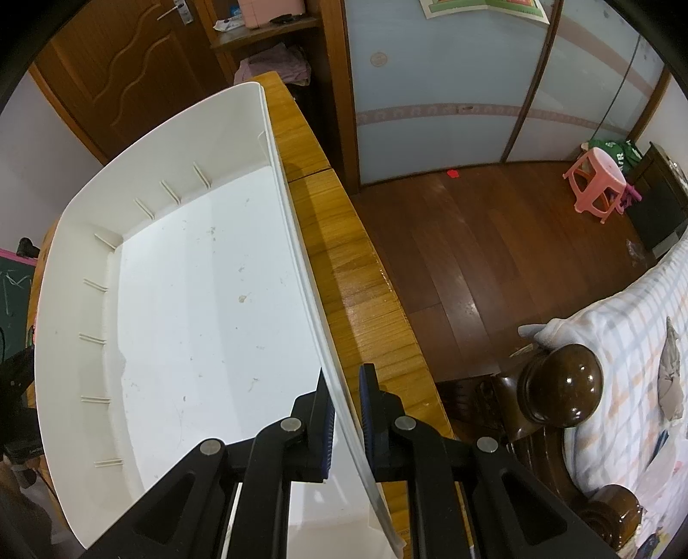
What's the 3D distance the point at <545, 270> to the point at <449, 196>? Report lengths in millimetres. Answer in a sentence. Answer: The point at <545, 270> and the point at <449, 196> sit about 494 millimetres from each other.
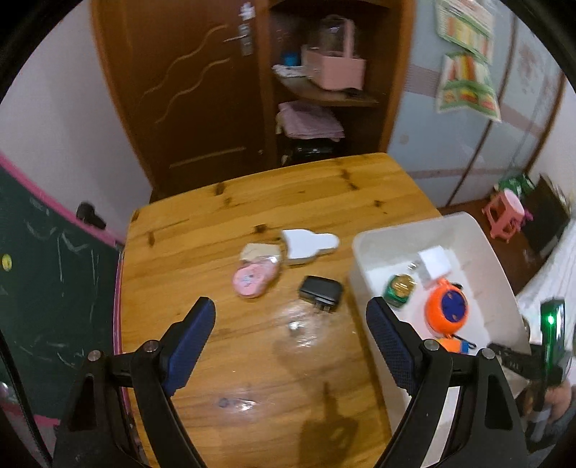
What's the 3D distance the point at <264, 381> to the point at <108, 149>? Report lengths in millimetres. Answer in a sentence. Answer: The point at <264, 381> and the point at <108, 149> sit about 1227 millimetres from each other.
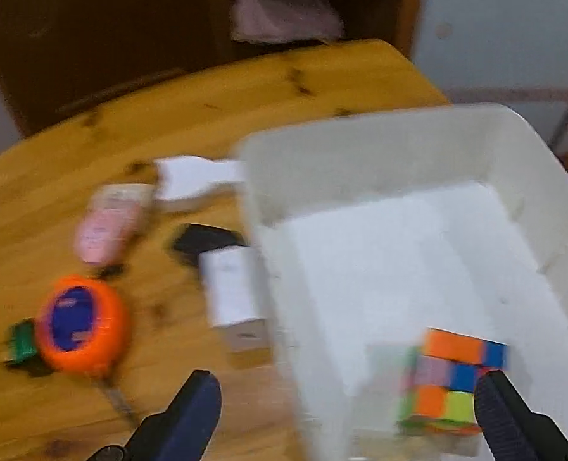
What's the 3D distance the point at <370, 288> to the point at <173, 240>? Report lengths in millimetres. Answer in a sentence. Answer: The point at <370, 288> and the point at <173, 240> sit about 161 millimetres from each other.
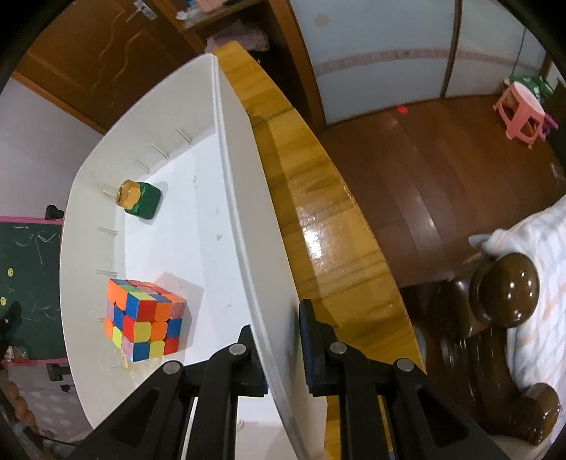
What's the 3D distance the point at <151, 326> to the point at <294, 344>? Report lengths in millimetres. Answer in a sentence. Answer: The point at <151, 326> and the point at <294, 344> sit about 117 millimetres from each other.
